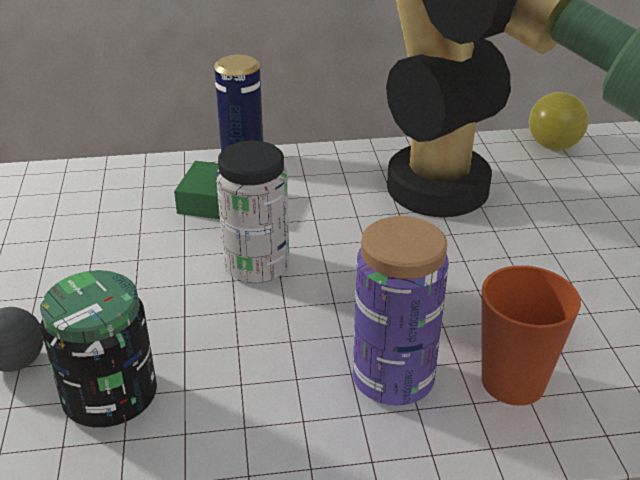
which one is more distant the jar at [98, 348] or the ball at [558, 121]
the ball
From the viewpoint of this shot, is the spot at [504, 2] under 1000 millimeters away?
yep
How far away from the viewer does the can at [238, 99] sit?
922 millimeters
